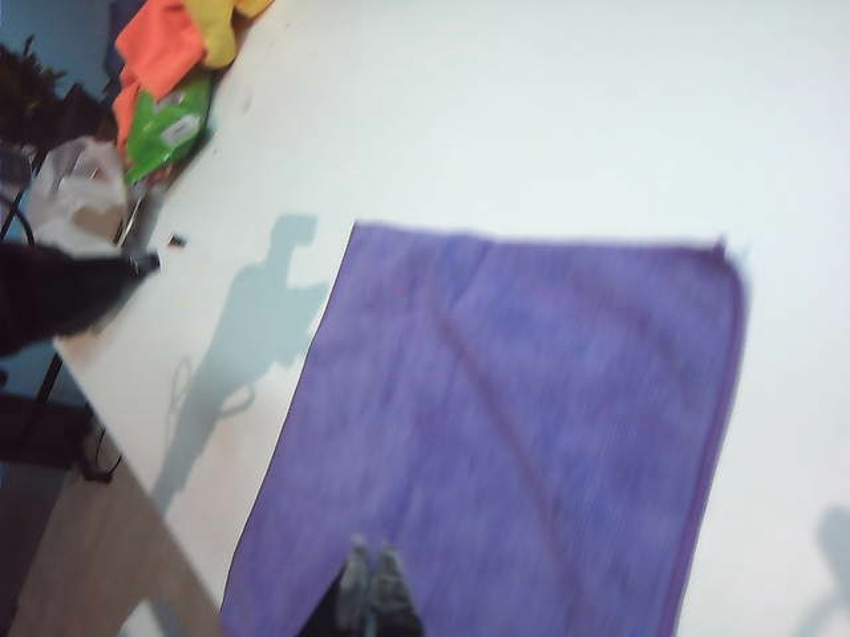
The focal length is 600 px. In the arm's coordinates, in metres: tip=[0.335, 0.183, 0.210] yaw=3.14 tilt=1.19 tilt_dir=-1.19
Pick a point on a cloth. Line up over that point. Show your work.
Cloth: pixel (509, 410)
Spot straight below the gripper: (757, 605)
Gap right in the image ≈ -0.095 m
Gap up in the image ≈ 0.090 m
Image right, in the arm's axes = (cos(yaw), sin(yaw)) = (cos(3.14), sin(3.14)) = (-1.000, 0.002)
Image up, in the arm's axes = (-sin(yaw), cos(yaw)) = (-0.002, -1.000)
Move = gap right × image right + gap up × image up = -0.095 × (-1.000, 0.002) + 0.090 × (-0.002, -1.000) = (0.095, -0.090) m
New position = tip + move = (0.335, 0.183) + (0.095, -0.090) = (0.430, 0.093) m
Distance to move = √(0.095² + (-0.090)²) = 0.131 m
Lined up before moving (within 0.02 m)? 0.131 ≥ 0.02, so no
